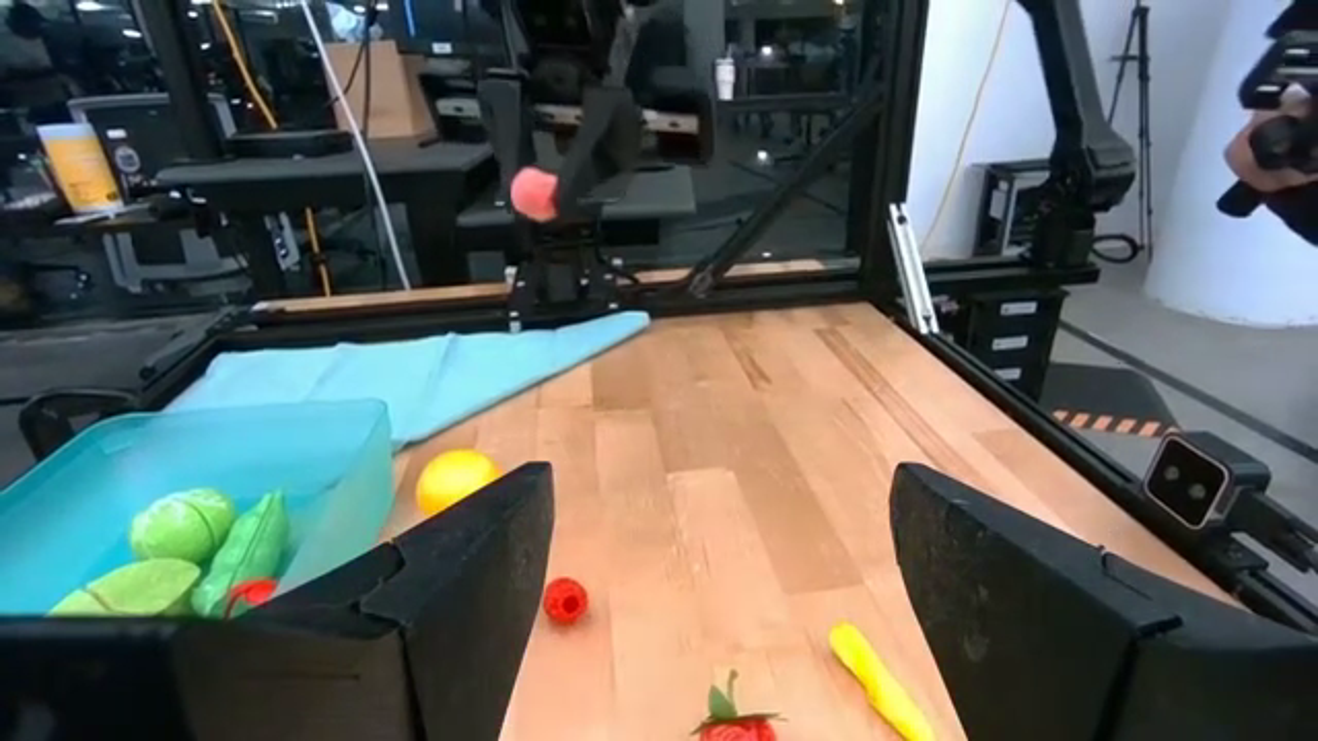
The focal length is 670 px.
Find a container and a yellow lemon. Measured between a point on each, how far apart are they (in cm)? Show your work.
Container: pixel (309, 451), depth ≈ 45.1 cm
Yellow lemon: pixel (460, 472), depth ≈ 40.9 cm
Difference across the image ≈ 11.6 cm
Depth difference = 45.1 − 40.9 = 4.2 cm
Total distance = √(difference across the image² + depth difference²) = √(11.6² + 4.2²) = 12.3 cm
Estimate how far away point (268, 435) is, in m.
0.445
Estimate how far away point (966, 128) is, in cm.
314.5
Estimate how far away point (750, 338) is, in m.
0.699
